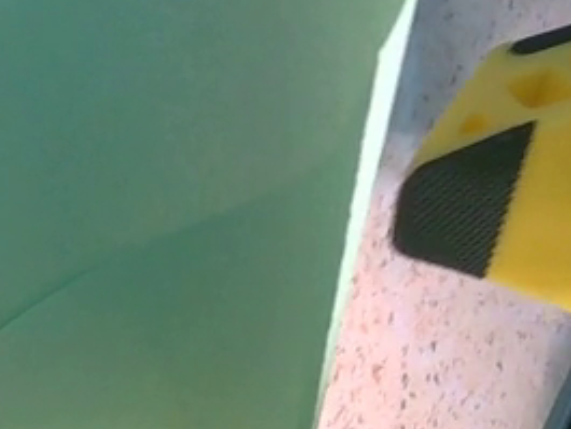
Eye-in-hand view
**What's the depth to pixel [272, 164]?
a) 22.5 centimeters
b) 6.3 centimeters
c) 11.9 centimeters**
c

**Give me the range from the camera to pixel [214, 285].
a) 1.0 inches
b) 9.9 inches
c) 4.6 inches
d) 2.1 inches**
c

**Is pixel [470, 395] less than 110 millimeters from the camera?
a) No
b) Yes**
a

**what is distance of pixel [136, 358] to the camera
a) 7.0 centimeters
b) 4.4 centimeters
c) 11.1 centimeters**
c

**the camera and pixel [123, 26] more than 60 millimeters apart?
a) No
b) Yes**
b

